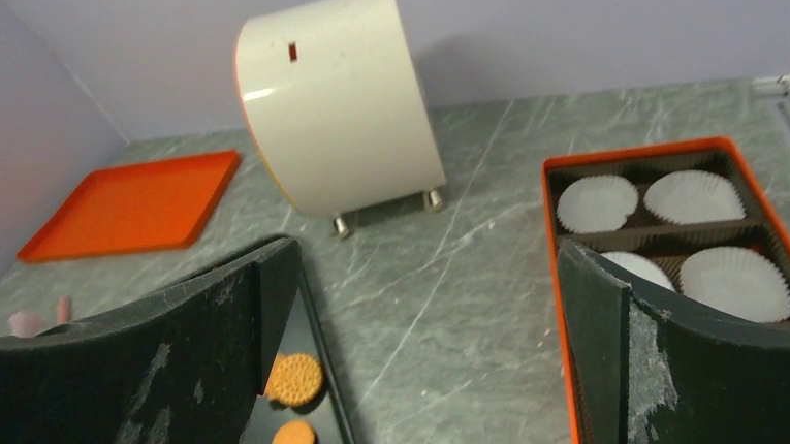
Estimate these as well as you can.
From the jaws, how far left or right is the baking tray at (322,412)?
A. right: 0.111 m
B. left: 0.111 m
B. left: 0.111 m
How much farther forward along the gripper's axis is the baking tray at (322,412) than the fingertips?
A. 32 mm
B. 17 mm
A. 32 mm
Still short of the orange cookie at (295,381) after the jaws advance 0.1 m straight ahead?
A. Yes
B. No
B. No
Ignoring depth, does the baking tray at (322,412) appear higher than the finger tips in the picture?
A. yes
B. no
B. no
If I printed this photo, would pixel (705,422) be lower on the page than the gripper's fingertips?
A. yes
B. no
A. yes
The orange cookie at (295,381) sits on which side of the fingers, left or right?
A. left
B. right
A. left
